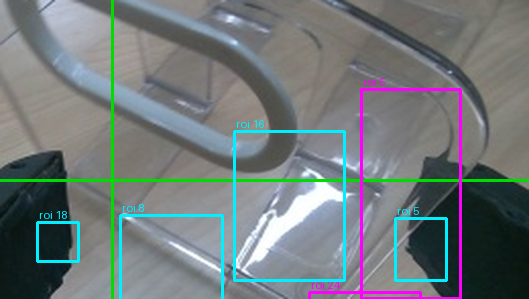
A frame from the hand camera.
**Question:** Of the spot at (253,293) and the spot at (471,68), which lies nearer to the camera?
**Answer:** The spot at (253,293).

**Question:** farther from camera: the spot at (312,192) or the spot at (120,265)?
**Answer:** The spot at (312,192).

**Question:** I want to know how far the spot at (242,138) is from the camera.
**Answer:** 9.4 inches.

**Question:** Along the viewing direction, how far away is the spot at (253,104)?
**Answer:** 9.9 inches.

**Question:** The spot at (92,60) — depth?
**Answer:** 10.3 inches.

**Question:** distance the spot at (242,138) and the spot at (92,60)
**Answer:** 4.2 inches.

